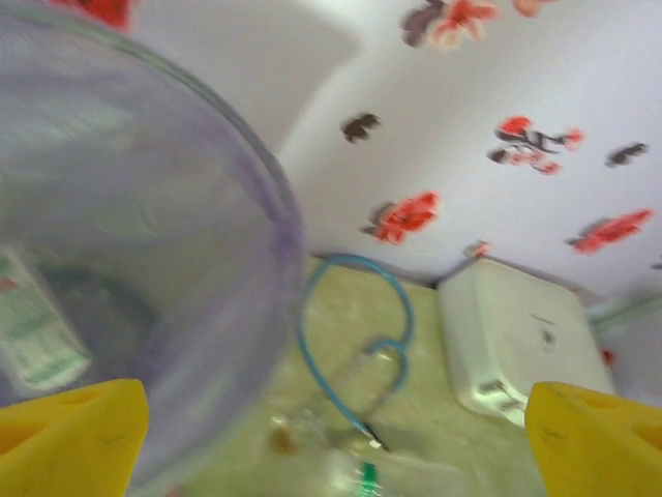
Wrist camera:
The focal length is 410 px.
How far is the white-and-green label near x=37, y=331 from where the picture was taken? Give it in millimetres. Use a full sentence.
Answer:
Looking through the camera, the white-and-green label near x=37, y=331 is about 312 mm away.
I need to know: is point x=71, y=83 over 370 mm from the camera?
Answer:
no
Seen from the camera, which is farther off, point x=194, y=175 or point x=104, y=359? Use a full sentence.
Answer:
For point x=194, y=175 versus point x=104, y=359, the deeper object is point x=104, y=359.
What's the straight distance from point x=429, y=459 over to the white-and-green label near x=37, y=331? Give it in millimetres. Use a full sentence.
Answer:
The direct distance between point x=429, y=459 and the white-and-green label near x=37, y=331 works out to 459 mm.
